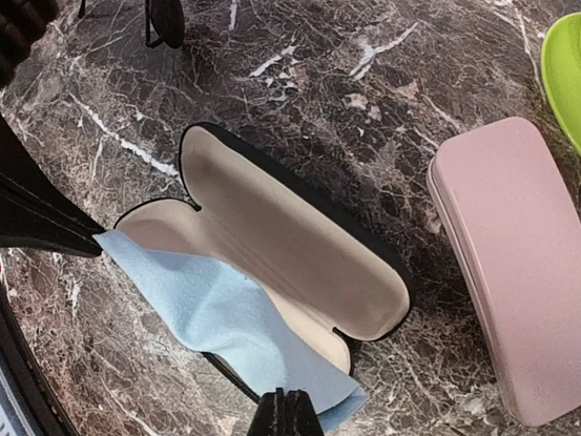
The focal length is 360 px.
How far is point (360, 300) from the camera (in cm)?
17.4
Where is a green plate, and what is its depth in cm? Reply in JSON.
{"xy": [562, 65], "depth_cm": 18.0}
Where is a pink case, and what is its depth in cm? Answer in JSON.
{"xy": [501, 201], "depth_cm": 16.0}
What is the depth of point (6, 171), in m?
0.099
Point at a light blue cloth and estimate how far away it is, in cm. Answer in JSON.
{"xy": [214, 309], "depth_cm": 12.2}
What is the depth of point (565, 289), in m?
0.142
